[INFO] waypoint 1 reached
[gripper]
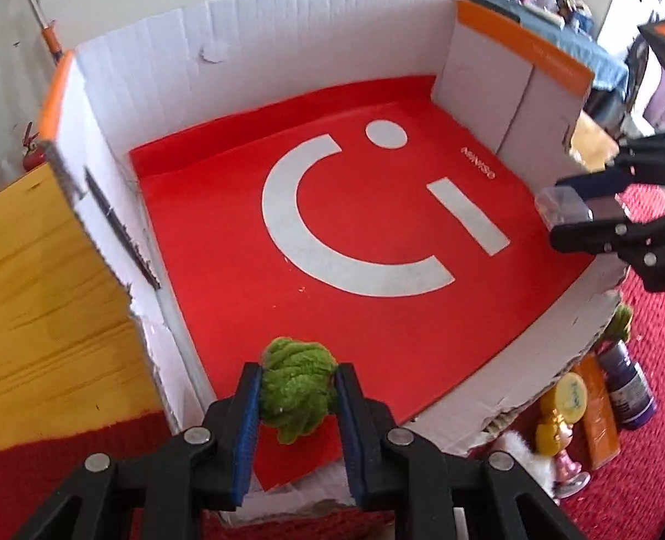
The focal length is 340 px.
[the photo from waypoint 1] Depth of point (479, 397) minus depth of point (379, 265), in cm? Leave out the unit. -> -4.9
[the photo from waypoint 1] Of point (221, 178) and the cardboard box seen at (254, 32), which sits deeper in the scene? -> point (221, 178)
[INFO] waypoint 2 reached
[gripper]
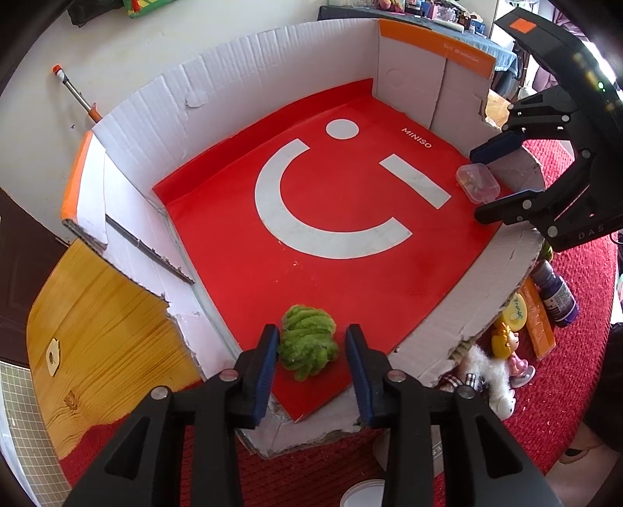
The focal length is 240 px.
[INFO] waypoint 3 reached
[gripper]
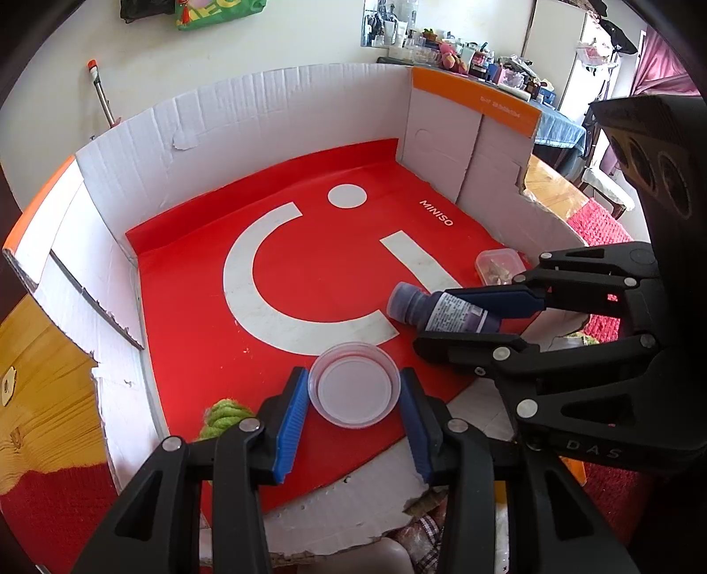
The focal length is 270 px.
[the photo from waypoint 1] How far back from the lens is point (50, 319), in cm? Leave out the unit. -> 15.6
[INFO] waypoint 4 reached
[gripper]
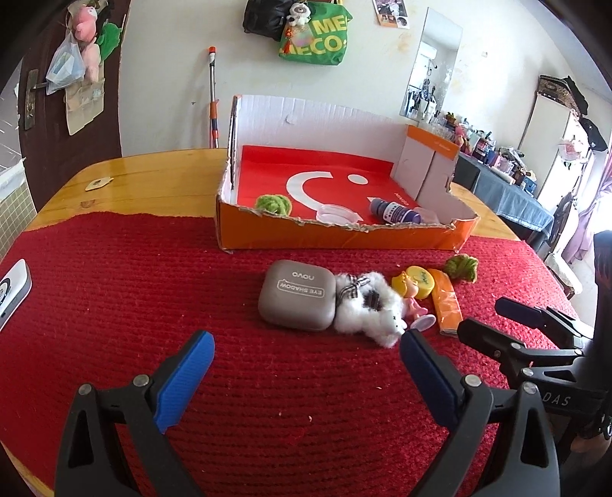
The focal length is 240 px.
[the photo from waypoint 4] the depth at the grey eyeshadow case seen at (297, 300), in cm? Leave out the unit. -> 14.5
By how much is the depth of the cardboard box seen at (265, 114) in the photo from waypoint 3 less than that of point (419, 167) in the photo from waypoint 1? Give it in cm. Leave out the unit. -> 7.1
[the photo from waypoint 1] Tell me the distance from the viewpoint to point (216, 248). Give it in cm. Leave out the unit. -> 17.7
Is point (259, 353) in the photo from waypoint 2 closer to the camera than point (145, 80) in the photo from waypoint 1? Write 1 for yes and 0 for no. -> 1
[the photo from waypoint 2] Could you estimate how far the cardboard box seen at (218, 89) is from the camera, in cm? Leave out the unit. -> 12.8
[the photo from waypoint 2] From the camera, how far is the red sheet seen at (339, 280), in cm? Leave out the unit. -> 14.9
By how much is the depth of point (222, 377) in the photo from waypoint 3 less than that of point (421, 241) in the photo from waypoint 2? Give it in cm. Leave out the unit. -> 2.2
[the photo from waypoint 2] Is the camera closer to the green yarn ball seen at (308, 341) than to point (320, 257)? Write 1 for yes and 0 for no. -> 1
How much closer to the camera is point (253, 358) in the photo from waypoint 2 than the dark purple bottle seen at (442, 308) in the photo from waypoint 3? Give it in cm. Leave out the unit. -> 3.7
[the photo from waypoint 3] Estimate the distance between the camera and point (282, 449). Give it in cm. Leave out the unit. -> 7.2
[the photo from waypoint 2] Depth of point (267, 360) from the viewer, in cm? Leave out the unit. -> 9.4
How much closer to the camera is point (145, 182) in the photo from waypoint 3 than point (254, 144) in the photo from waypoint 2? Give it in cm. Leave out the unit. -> 5.5
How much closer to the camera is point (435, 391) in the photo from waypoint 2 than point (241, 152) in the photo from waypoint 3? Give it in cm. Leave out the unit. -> 9.3
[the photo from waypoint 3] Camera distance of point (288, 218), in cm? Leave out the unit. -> 19.1
